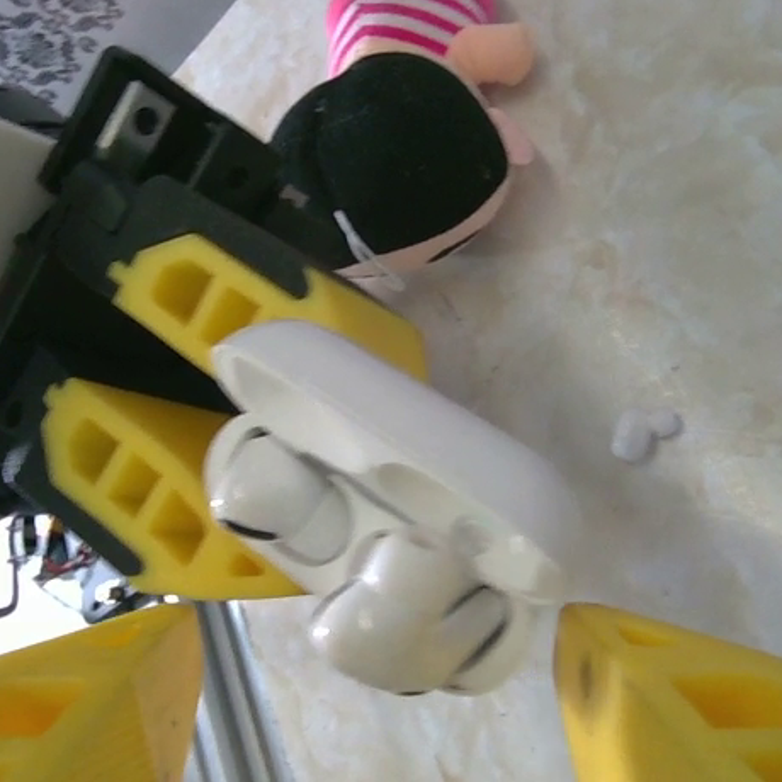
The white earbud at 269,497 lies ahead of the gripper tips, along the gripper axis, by 12 mm.
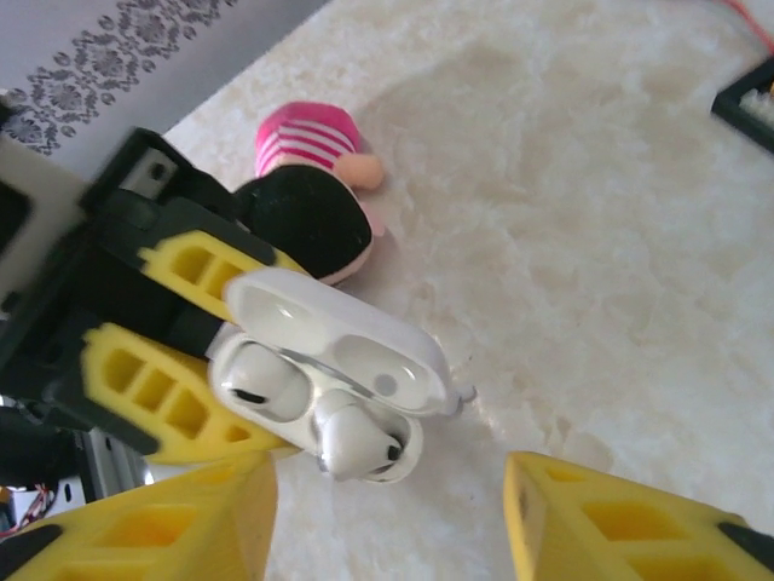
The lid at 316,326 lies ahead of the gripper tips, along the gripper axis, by 29 mm.
